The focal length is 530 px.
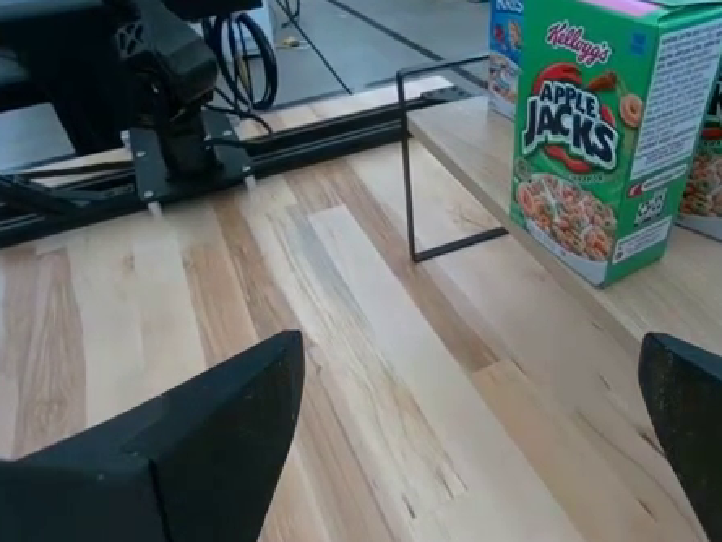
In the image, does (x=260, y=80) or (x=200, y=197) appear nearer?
(x=200, y=197)

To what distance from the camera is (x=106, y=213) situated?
0.62 meters

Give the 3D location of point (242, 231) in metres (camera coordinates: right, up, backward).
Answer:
(-0.124, 0.042, -0.580)

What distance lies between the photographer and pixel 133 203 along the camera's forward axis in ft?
2.05

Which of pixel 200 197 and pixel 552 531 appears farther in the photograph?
pixel 200 197

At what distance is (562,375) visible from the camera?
0.38m

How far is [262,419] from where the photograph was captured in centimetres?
8.7

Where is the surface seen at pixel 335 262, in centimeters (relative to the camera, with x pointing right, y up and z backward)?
(-2.3, 0.9, -52.0)

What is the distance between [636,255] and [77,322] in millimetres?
467

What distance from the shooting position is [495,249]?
0.51 m

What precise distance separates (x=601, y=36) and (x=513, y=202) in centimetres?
10.8

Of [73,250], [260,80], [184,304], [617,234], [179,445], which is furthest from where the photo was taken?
[260,80]

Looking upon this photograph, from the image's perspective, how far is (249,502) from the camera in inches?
3.32

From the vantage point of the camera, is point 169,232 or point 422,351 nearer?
point 422,351

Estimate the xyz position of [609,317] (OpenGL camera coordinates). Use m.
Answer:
(0.114, -0.021, -0.229)

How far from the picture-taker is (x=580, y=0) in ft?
0.62

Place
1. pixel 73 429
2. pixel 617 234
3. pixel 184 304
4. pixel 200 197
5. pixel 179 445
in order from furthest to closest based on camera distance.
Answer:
pixel 200 197 > pixel 184 304 > pixel 73 429 > pixel 617 234 > pixel 179 445

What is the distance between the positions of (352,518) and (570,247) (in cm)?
21.1

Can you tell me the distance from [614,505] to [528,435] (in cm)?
6.8

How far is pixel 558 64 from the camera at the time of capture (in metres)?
0.21

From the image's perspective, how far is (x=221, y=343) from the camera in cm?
45.7

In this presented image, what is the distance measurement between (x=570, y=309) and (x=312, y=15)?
14.586ft

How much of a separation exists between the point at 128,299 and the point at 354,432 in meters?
0.27
